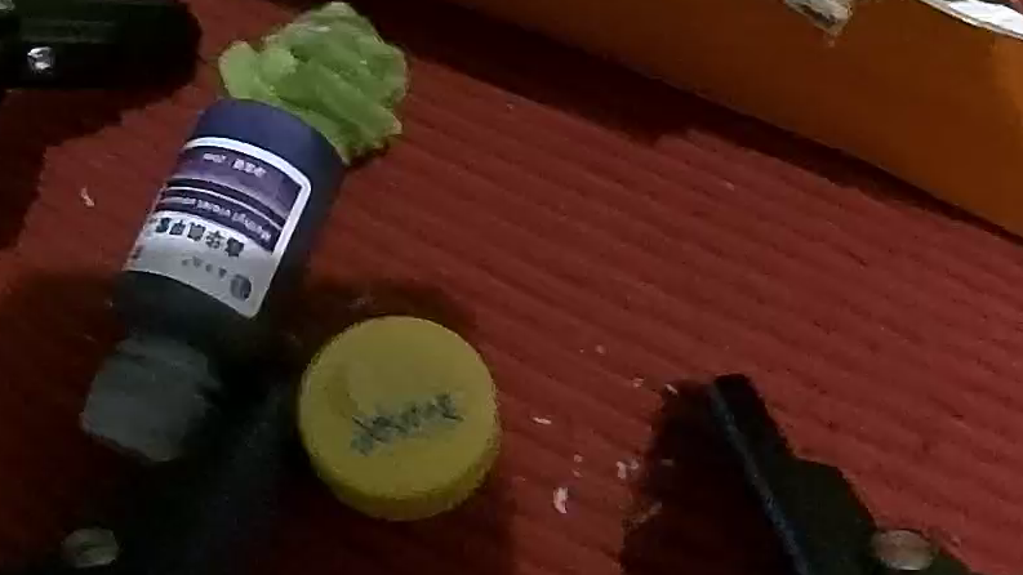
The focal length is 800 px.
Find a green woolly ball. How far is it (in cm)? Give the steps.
Position in the image: (315, 79)
Endpoints: (262, 36), (398, 115)
Span in the image = sqrt((398 - 262)**2 + (115 - 36)**2) = 157 px
Physical span ~ 2.7 cm
Depth = focal length * physical span / span in the image = 800 * 2.7 / 157 = 13.8 cm
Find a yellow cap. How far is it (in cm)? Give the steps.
Position in the image: (395, 417)
Endpoints: (387, 316), (408, 521)
Span in the image = sqrt((408 - 387)**2 + (521 - 316)**2) = 206 px
Physical span ~ 2.9 cm
Depth = focal length * physical span / span in the image = 800 * 2.9 / 206 = 11.3 cm
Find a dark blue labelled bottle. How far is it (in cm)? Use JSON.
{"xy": [226, 228], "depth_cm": 11.1}
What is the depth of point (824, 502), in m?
0.086
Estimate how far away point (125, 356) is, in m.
0.105
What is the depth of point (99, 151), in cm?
14.4
